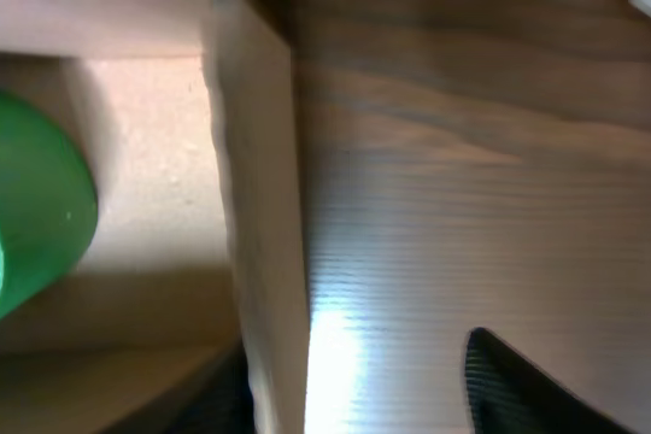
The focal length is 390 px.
1. Measure the sideways offset of the green roll from the jaws. Measure in mm. A rough figure will do.
left: 114 mm
2. In the direction the gripper is pointing, how far off is the green roll in mm? A rough figure will do.
54 mm
3. As viewed from the wrist camera, by how much is the green roll above or below the gripper's line in mm? A rough figure will do.
up: 21 mm
